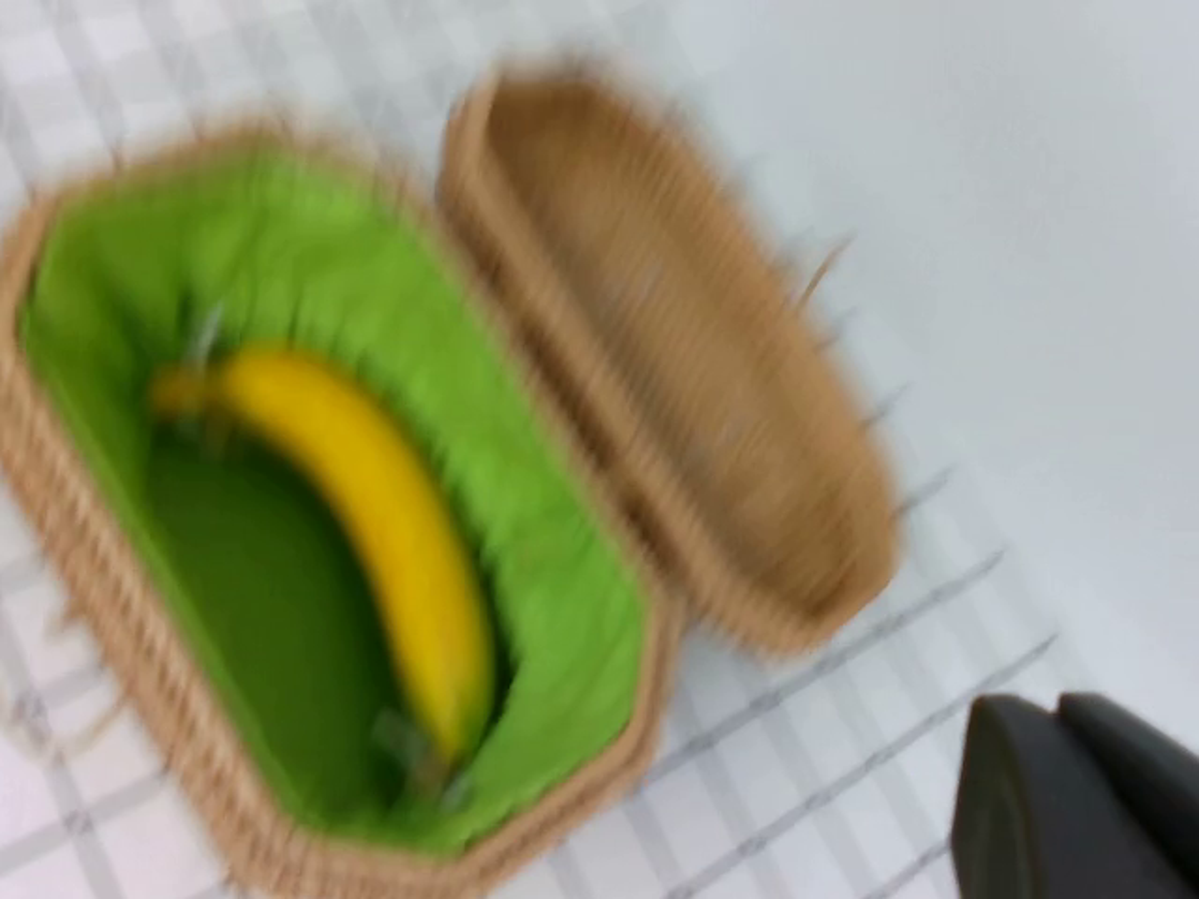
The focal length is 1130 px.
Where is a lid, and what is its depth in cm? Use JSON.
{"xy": [694, 394], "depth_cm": 55.5}
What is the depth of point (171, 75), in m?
0.568
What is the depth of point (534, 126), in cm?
52.5
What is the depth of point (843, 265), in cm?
64.4
